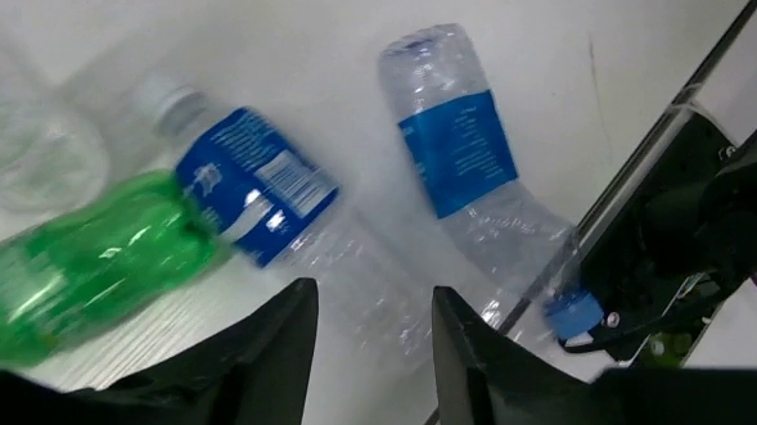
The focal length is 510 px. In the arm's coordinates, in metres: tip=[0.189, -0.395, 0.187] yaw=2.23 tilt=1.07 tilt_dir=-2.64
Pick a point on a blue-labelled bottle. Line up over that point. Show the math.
Blue-labelled bottle: at (257, 189)
Going straight down, the gripper lands at: (306, 308)
Error right in the picture ≈ -0.034 m
Error up in the picture ≈ 0.056 m
Picture right, in the arm's axes = (cos(yaw), sin(yaw)) = (cos(2.23), sin(2.23)) = (-0.612, 0.790)
Picture up, in the arm's axes = (-sin(yaw), cos(yaw)) = (-0.790, -0.612)
Move = error right · picture right + error up · picture up = -0.034 · (-0.612, 0.790) + 0.056 · (-0.790, -0.612) = (-0.023, -0.061) m
New position = tip + move = (0.189, -0.395) + (-0.023, -0.061) = (0.166, -0.456) m
Distance to move = √((-0.023)² + (-0.061)²) = 0.065 m
Lined up before the move (within 0.02 m)? 0.065 ≥ 0.02, so no
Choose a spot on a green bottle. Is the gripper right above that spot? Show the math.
Green bottle: at (85, 265)
Going straight down, the gripper lands at: (306, 308)
Error right in the picture ≈ -0.109 m
Error up in the picture ≈ 0.016 m
Picture right, in the arm's axes = (cos(yaw), sin(yaw)) = (cos(2.23), sin(2.23)) = (-0.612, 0.790)
Picture up, in the arm's axes = (-sin(yaw), cos(yaw)) = (-0.790, -0.612)
Move = error right · picture right + error up · picture up = -0.109 · (-0.612, 0.790) + 0.016 · (-0.790, -0.612) = (0.054, -0.096) m
New position = tip + move = (0.189, -0.395) + (0.054, -0.096) = (0.243, -0.491) m
Distance to move = √(0.054² + (-0.096)²) = 0.110 m
Lined up (within 0.02 m)? 0.110 ≥ 0.02, so no
